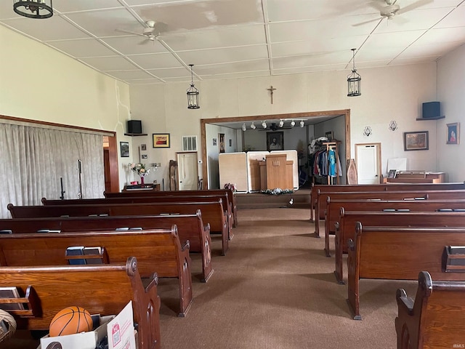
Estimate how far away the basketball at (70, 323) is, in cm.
156.1
